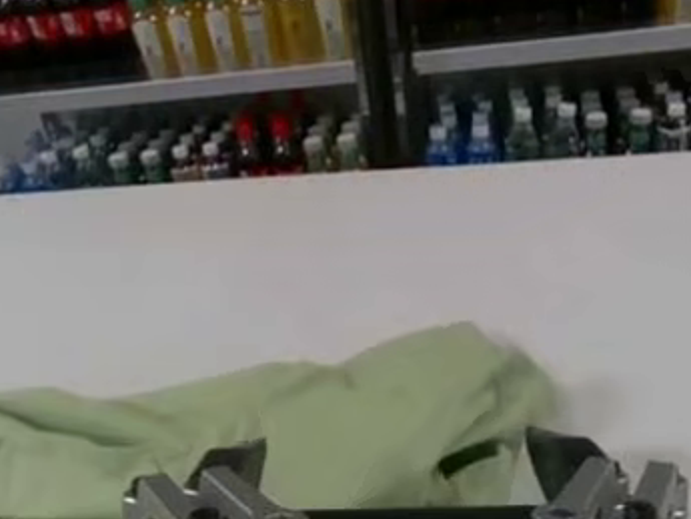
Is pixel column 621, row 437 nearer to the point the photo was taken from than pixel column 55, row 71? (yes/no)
Yes
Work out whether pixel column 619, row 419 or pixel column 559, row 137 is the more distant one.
Pixel column 559, row 137
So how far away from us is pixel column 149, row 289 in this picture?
47.7 cm
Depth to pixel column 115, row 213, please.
60.0 cm
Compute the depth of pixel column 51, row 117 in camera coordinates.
170.7 cm
